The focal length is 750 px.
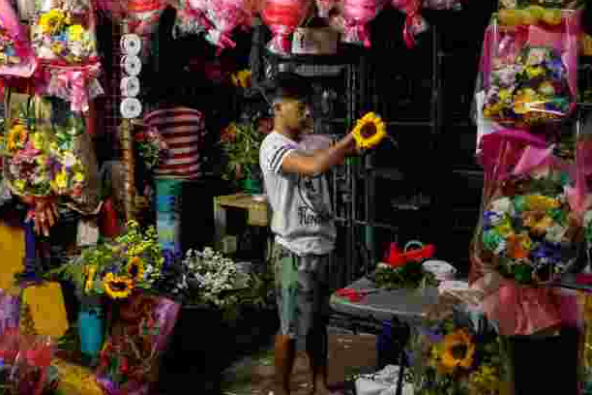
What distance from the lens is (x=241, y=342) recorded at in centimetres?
599

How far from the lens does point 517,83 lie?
316 cm

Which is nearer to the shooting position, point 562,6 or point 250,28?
point 562,6

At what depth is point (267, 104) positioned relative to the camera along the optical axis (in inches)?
271

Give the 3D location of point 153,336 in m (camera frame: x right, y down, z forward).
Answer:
(-0.85, 0.82, 4.51)

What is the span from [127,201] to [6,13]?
163 centimetres

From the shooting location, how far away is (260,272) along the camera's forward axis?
5974 millimetres

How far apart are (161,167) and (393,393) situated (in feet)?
9.60

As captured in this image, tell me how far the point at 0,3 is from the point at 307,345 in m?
3.31

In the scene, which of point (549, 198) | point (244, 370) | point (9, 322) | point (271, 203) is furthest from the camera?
point (244, 370)

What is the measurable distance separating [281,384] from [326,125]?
2296 millimetres

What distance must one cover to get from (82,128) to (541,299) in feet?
11.3

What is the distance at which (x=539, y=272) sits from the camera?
10.2 ft

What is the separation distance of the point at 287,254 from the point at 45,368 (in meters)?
1.47

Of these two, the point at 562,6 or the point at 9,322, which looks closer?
the point at 562,6

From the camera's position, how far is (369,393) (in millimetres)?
4062

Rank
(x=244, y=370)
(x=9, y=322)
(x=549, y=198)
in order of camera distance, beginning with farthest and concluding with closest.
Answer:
(x=244, y=370), (x=9, y=322), (x=549, y=198)

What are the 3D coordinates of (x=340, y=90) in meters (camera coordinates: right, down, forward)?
(0.37, -0.87, 6.05)

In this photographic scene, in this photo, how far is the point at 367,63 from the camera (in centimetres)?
573

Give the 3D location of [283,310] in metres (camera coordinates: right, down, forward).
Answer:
(-0.07, 0.67, 4.53)

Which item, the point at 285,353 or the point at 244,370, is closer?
the point at 285,353

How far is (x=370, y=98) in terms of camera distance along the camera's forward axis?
5745 millimetres

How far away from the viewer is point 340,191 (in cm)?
613
